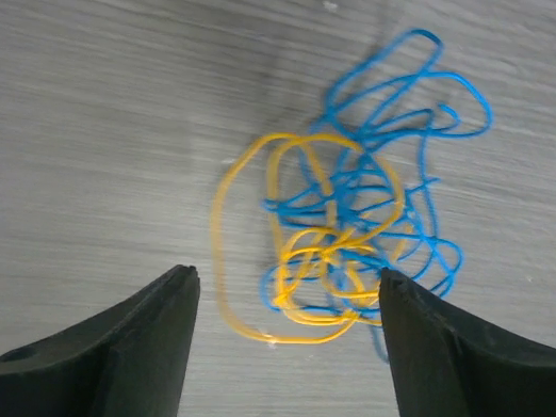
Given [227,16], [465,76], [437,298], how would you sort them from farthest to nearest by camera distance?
[465,76] → [227,16] → [437,298]

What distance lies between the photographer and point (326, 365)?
0.924 ft

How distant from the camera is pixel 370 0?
0.153m

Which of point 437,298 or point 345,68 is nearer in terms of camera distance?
point 437,298

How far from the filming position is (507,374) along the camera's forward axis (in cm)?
5.9

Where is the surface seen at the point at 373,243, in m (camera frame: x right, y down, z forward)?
(0.051, 0.019, 0.221)

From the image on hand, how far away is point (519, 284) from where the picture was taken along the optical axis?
10.12 inches

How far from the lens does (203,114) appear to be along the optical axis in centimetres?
17.1

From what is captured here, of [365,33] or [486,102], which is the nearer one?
[365,33]

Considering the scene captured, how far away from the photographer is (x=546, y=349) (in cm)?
7.4

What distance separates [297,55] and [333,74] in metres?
0.016

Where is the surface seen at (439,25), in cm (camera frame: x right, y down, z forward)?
(6.2, -7.1, 16.0)

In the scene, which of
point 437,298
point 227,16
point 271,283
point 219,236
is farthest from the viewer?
point 271,283

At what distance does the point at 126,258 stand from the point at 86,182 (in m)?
0.045

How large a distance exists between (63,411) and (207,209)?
0.139 m

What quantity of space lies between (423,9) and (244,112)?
7.9 centimetres

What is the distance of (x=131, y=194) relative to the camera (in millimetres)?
189

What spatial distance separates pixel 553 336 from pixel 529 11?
0.244 meters

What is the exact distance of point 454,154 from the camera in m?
0.195

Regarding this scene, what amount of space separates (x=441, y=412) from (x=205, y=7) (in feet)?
0.469

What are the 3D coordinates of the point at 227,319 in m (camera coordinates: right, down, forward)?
(-0.029, 0.065, 0.243)

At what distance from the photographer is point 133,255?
208 millimetres

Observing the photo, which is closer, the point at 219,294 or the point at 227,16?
the point at 227,16
